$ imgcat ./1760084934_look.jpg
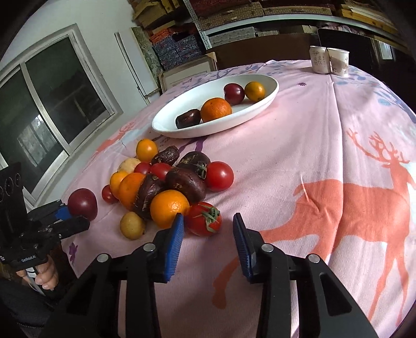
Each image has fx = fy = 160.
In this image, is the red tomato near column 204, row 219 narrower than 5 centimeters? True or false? True.
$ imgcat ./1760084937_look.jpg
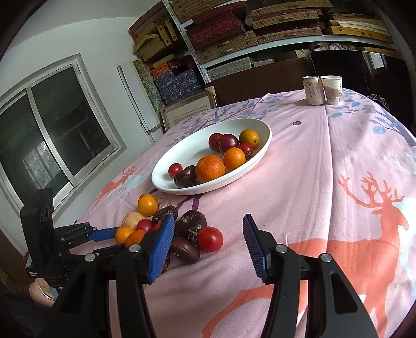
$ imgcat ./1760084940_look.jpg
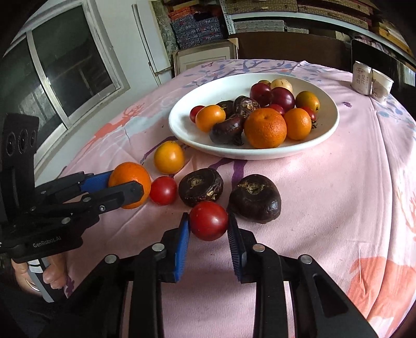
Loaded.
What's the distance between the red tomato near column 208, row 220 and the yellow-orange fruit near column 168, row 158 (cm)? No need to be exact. 10
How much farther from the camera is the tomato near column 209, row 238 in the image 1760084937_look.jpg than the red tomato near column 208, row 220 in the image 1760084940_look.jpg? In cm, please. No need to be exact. 5
